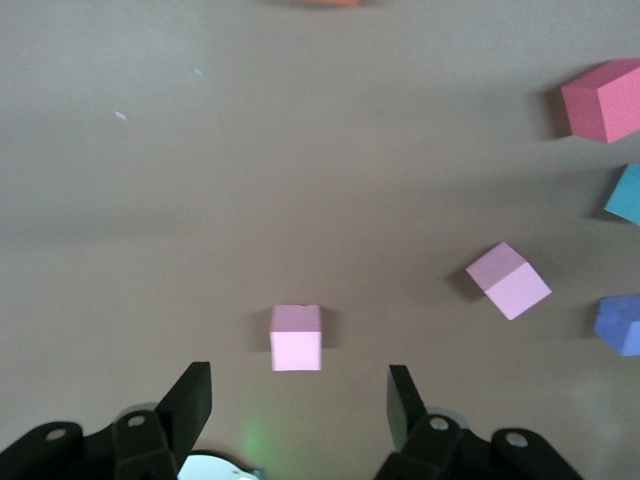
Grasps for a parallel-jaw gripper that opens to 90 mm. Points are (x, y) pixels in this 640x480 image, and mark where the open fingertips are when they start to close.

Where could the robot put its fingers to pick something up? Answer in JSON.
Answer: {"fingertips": [[480, 298], [533, 259]]}

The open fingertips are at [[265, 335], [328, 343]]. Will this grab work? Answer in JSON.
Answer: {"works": true}

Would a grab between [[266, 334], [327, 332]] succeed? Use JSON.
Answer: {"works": true}

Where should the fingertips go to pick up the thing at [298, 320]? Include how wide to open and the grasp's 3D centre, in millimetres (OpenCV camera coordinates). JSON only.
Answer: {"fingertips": [[266, 337], [327, 335]], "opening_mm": 81, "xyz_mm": [-35, 123, 517]}

